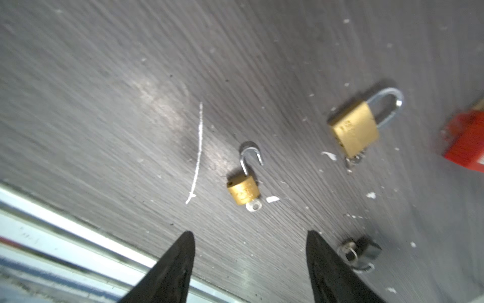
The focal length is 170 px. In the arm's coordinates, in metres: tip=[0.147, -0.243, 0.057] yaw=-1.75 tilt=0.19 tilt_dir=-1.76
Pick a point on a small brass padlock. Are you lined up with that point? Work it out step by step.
Small brass padlock: pixel (243, 190)
Going straight down, the gripper lands at: (236, 192)
Error right in the image ≈ 0.006 m
Error up in the image ≈ 0.001 m
Image right, in the arm's axes = (cos(yaw), sin(yaw)) = (cos(-1.75), sin(-1.75)) = (-0.178, -0.984)
Image up, in the arm's axes = (-sin(yaw), cos(yaw)) = (0.984, -0.178)
Move = error right × image right + error up × image up = 0.006 × (-0.178, -0.984) + 0.001 × (0.984, -0.178) = (0.000, -0.006) m
Target = tip + move = (0.147, -0.243) + (0.000, -0.006) = (0.147, -0.249) m
Length of the move = √(0.000² + (-0.006)²) = 0.006 m
Lined up (within 0.02 m)? 0.006 < 0.02, so yes
